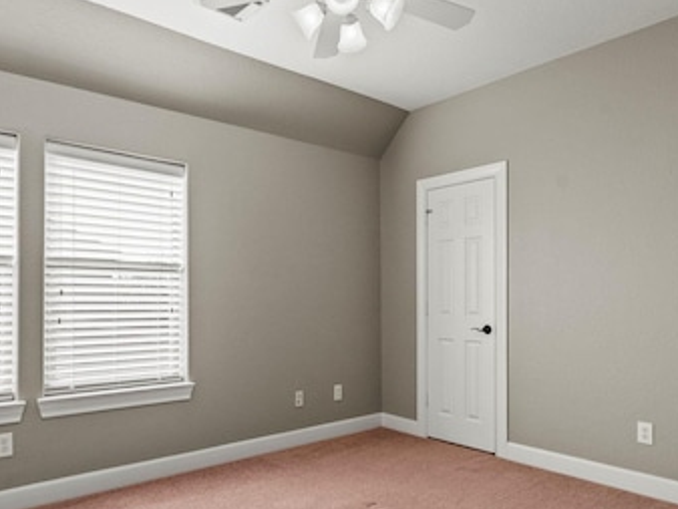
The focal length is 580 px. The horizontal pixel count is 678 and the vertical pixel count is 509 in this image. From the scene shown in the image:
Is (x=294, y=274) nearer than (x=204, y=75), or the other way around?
(x=204, y=75)

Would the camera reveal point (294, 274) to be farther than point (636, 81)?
Yes

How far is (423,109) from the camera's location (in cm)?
496

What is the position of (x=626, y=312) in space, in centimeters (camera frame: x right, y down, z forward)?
(176, 37, 368)

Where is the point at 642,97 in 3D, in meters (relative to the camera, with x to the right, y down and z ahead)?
(1.81, -0.92, 3.68)

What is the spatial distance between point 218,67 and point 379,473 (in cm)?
289

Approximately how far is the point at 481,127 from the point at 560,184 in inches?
31.0

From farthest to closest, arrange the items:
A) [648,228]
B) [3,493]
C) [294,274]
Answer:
[294,274]
[648,228]
[3,493]

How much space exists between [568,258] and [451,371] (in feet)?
4.22

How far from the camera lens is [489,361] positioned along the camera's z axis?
4.37 m

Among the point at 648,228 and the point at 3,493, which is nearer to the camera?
the point at 3,493

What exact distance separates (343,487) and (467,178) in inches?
97.8

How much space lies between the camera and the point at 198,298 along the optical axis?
4.00 meters

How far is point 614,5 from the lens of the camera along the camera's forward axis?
337 cm

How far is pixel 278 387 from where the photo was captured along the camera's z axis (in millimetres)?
4411

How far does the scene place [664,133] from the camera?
3584 millimetres

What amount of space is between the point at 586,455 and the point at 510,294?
1179 millimetres

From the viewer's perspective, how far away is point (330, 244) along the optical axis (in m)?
4.86

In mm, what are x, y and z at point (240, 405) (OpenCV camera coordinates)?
(-732, 1121, 4168)

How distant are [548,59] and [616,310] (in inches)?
67.9

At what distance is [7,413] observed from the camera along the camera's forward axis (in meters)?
3.06

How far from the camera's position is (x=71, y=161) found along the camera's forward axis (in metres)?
3.47

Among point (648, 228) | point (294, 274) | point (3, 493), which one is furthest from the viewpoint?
point (294, 274)
